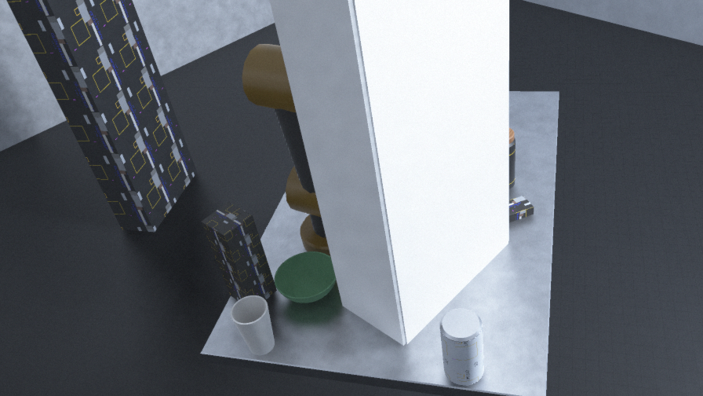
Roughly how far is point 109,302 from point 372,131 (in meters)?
1.686

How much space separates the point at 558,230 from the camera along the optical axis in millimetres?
2175

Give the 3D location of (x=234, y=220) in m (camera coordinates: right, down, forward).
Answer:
(-0.212, 0.040, 1.161)

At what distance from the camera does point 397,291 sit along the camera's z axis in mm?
1057

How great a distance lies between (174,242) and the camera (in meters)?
2.435

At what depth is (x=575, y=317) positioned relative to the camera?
6.193ft

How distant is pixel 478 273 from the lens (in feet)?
4.082

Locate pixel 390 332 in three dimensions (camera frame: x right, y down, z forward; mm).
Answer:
(69, 240, 1149)

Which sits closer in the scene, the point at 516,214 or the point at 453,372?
the point at 453,372

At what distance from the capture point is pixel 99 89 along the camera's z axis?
215.1 cm

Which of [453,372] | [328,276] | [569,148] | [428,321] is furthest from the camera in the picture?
[569,148]

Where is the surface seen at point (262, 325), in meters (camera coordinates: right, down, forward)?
(-0.155, 0.222, 1.120)

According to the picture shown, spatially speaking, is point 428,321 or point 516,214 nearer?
point 428,321

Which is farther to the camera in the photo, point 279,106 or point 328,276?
point 328,276

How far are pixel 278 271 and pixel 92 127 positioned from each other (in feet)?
4.141

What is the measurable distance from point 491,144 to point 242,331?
1.765ft

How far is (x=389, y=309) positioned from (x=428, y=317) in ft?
0.329

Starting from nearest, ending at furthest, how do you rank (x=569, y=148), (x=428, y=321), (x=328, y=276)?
(x=428, y=321), (x=328, y=276), (x=569, y=148)

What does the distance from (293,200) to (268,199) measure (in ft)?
4.191

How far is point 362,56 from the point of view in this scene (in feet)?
2.601

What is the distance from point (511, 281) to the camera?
47.88 inches

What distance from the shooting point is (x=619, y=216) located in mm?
2183

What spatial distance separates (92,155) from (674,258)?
78.07 inches
